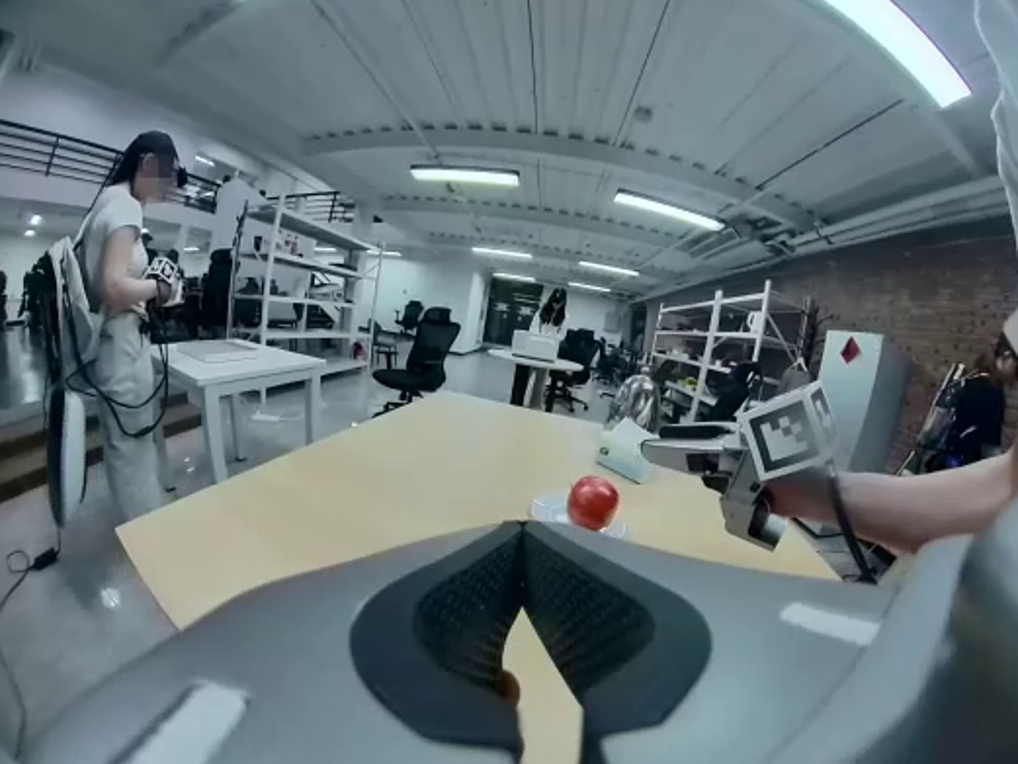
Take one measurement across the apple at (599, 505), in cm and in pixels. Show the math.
Real size ≈ 7.2 cm
Edge pixels: (568, 495), (617, 511)
Size in the image = √((617 − 568)² + (511 − 495)²) = 52 px
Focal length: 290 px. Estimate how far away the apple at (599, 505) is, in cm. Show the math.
Depth = focal length × real size / size in the image = 290 × 7.2 / 52 = 40.2 cm
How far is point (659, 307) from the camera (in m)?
4.756
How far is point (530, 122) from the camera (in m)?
2.034
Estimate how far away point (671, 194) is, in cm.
272.8
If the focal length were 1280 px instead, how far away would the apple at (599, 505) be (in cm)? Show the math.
Depth = focal length × real size / size in the image = 1280 × 7.2 / 52 = 177.2 cm
